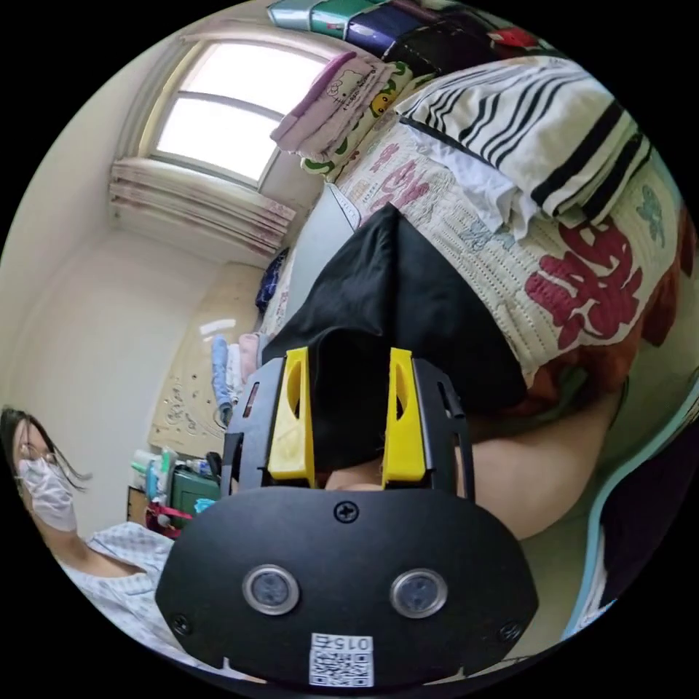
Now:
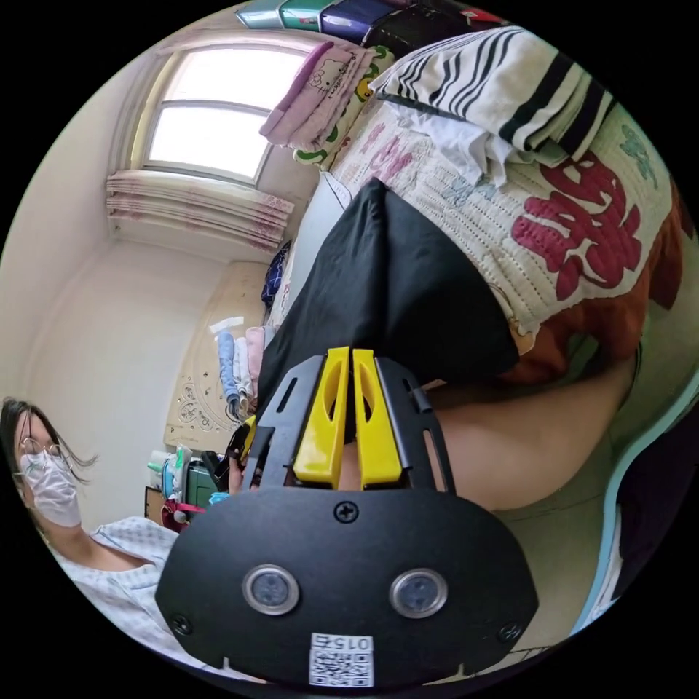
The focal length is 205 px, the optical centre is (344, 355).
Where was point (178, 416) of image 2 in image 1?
[164, 418]
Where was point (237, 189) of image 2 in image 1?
[241, 191]
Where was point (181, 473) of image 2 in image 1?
[166, 476]
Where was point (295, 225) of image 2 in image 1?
[294, 232]
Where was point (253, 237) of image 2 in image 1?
[251, 240]
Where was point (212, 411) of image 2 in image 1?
[199, 415]
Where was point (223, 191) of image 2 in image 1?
[227, 192]
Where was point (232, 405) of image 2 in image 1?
[224, 413]
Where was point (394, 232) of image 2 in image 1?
[406, 265]
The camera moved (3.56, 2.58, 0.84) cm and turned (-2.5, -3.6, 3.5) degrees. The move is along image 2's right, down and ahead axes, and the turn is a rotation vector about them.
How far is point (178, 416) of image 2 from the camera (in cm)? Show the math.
In image 1: (164, 418)
Lens distortion: too large to triangulate
Estimated depth ≈ 134.0 cm
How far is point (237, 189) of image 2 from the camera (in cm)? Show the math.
In image 1: (241, 191)
Lens distortion: too large to triangulate
Estimated depth ≈ 161.6 cm
